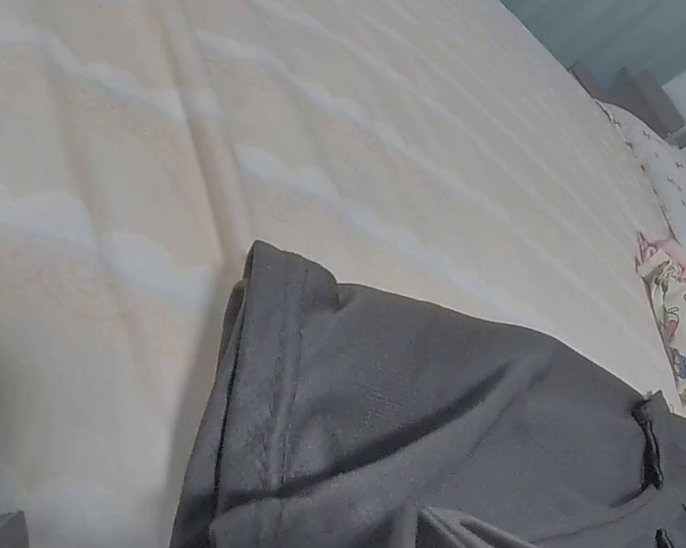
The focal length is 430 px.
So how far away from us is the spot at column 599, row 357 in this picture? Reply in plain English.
The spot at column 599, row 357 is at a depth of 14 inches.
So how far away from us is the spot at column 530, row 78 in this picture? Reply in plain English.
The spot at column 530, row 78 is at a depth of 29 inches.
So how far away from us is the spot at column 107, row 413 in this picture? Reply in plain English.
The spot at column 107, row 413 is at a depth of 4 inches.
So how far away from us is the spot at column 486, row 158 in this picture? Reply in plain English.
The spot at column 486, row 158 is at a depth of 14 inches.
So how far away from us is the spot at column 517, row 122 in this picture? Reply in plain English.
The spot at column 517, row 122 is at a depth of 20 inches.
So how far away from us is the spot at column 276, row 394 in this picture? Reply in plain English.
The spot at column 276, row 394 is at a depth of 5 inches.
